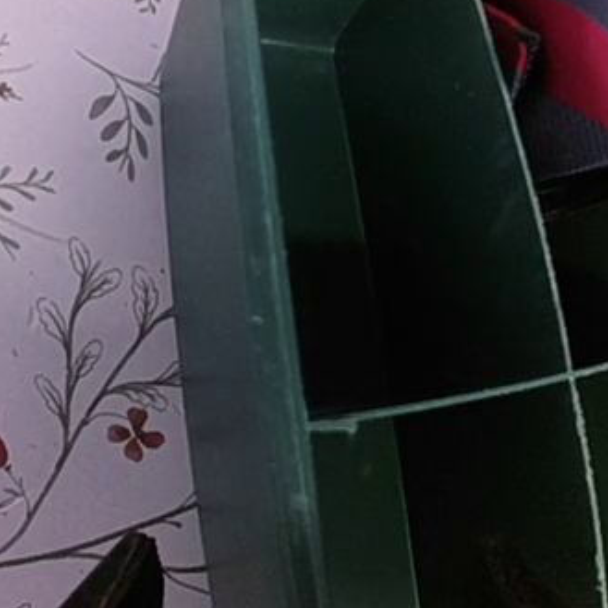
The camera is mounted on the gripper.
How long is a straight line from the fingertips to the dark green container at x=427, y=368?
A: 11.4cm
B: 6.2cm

B

